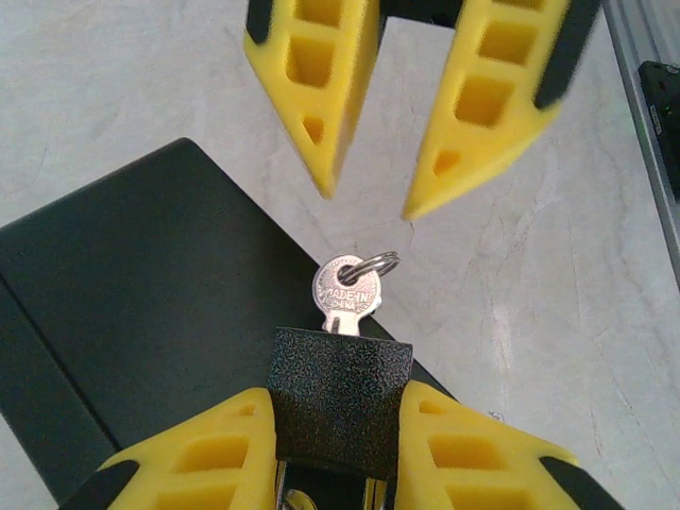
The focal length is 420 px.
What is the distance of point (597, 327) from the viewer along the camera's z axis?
0.328m

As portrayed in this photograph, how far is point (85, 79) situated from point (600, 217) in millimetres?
500

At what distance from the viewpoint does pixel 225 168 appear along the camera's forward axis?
359 millimetres

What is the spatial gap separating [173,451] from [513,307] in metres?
0.311

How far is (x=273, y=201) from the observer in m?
0.349

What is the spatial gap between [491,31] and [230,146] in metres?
0.316

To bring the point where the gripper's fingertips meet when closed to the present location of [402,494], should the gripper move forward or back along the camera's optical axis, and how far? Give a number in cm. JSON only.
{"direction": "back", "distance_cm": 2.9}

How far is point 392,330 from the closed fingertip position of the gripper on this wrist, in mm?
219

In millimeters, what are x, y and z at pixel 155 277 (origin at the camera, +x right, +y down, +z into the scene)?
(-49, 6, 115)

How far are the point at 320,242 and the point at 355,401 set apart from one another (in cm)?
25.4

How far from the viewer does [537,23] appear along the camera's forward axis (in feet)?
0.273

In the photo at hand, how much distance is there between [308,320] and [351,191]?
0.850 ft

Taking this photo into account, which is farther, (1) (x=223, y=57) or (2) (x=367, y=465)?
(1) (x=223, y=57)

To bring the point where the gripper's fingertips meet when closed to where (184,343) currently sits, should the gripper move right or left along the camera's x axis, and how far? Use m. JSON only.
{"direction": "left", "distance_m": 0.040}

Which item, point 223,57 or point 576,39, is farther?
point 223,57

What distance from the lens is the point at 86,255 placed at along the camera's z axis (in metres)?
0.116

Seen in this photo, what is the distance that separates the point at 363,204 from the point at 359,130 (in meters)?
0.087

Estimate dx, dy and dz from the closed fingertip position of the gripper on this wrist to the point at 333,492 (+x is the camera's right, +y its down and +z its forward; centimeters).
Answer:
(-0.1, 1.4, -0.6)

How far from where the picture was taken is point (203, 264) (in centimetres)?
11.9

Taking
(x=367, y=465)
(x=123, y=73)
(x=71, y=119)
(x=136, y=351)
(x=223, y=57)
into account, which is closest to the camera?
(x=367, y=465)

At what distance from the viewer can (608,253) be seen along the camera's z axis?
0.365 metres

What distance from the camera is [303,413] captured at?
8.6cm

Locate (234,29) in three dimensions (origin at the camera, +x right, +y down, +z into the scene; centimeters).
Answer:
(-10.9, -24.8, 45.1)

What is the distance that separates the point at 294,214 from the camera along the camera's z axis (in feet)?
1.132

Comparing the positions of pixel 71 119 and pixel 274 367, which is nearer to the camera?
pixel 274 367

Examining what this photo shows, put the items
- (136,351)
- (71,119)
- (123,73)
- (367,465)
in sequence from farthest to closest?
(123,73) > (71,119) > (136,351) > (367,465)

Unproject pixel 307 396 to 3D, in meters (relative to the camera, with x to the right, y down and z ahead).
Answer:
(-0.005, 0.029, 0.087)
